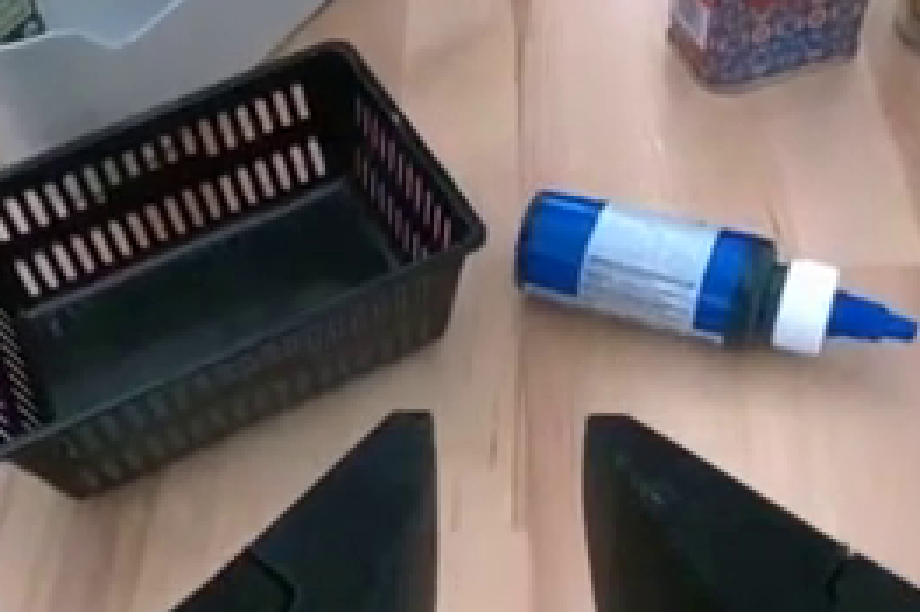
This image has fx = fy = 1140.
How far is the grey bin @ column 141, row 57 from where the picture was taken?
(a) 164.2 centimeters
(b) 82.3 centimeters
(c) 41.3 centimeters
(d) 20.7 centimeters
c
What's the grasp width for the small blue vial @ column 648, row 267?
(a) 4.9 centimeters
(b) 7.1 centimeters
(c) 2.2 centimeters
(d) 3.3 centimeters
d
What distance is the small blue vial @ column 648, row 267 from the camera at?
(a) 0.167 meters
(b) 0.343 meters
b
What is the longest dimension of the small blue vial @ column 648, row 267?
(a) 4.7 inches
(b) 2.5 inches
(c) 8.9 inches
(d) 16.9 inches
a
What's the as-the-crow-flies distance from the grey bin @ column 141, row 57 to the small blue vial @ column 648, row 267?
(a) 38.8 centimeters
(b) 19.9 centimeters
b
